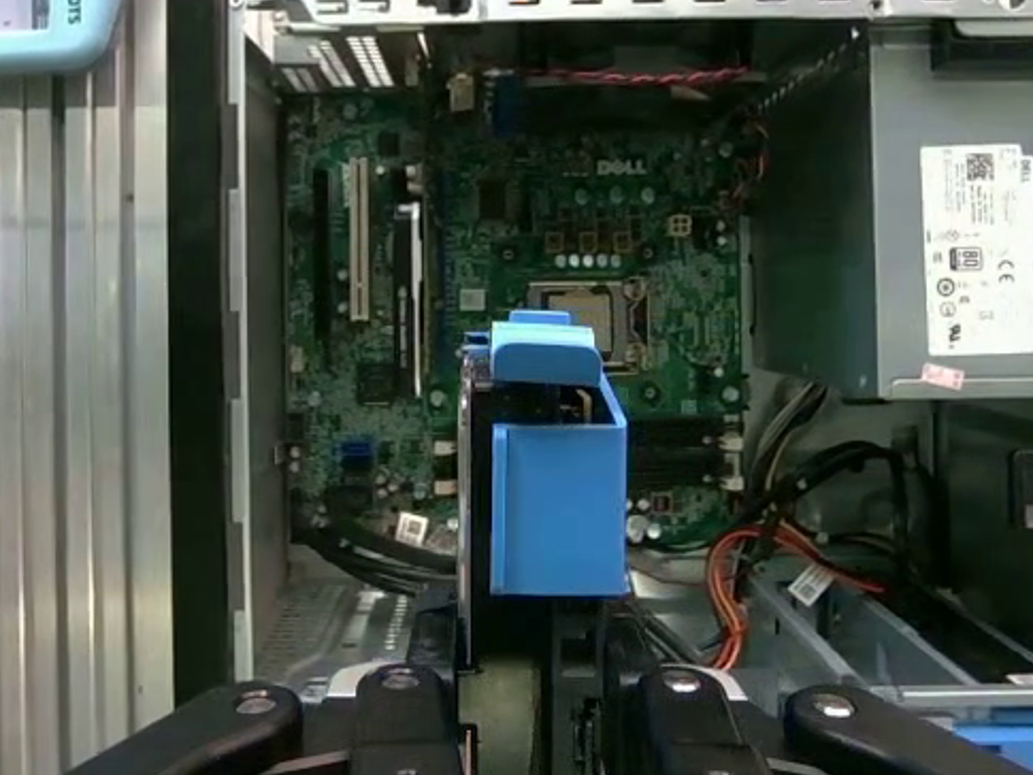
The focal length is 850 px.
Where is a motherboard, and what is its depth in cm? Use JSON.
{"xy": [429, 245], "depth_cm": 39.6}
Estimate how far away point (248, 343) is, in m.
0.30
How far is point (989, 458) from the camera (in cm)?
40.3
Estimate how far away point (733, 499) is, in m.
0.45
